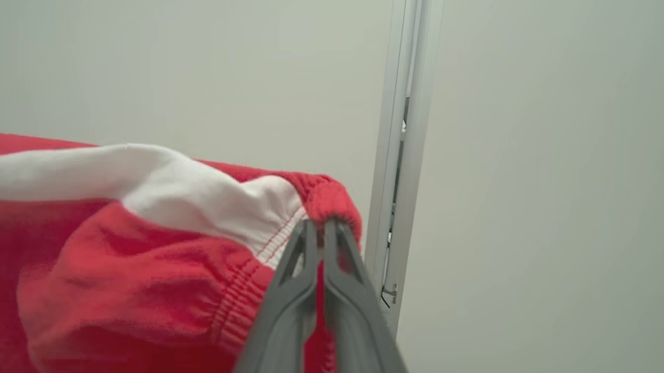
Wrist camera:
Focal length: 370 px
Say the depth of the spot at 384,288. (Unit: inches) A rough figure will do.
24
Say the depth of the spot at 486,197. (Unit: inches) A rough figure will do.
22
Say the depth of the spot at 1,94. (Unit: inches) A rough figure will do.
33
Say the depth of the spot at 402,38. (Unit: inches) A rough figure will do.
23
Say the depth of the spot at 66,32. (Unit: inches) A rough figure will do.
30
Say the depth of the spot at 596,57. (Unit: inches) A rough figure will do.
20
